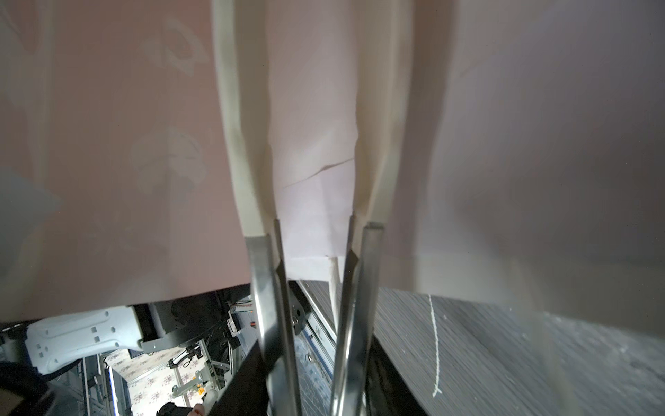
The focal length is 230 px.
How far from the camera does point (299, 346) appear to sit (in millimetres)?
319

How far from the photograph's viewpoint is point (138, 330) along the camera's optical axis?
24.0cm

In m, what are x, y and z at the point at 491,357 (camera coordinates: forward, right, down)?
(0.124, 0.093, 0.073)

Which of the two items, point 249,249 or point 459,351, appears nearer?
point 249,249

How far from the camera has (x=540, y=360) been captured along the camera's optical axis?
0.107 m

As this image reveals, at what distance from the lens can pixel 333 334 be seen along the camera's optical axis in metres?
0.249

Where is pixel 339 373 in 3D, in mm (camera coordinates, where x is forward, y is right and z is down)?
(70, 7, 46)

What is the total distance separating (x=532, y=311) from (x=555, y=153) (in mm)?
67

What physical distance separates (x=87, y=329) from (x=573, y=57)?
1.355 feet

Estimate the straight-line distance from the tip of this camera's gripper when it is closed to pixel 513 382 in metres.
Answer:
0.109

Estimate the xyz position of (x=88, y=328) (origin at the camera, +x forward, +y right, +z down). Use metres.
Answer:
(0.253, -0.250, 0.121)

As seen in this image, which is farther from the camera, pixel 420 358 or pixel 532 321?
pixel 420 358

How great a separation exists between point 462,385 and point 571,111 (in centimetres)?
14.7

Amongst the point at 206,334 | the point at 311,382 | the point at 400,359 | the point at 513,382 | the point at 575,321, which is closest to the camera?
the point at 575,321

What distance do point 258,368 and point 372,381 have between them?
3.2 centimetres

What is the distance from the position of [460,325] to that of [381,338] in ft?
0.242

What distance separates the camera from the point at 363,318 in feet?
0.229

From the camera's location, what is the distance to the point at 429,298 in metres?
0.145

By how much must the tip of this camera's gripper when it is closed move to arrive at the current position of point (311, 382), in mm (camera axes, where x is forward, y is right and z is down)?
(227, -8, 172)

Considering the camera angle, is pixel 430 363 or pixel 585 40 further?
pixel 430 363

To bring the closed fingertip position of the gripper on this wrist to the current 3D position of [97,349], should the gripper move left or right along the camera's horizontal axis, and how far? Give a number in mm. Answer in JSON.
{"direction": "left", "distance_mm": 237}

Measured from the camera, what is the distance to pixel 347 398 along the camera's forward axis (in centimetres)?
6.9

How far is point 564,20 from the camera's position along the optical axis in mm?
73

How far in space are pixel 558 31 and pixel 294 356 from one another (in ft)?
0.414

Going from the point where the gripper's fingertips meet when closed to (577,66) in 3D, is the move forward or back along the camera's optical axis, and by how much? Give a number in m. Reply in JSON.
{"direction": "back", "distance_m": 0.021}

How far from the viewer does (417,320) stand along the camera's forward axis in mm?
157

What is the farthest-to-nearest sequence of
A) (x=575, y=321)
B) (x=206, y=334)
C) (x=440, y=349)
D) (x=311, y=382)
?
(x=311, y=382), (x=206, y=334), (x=440, y=349), (x=575, y=321)
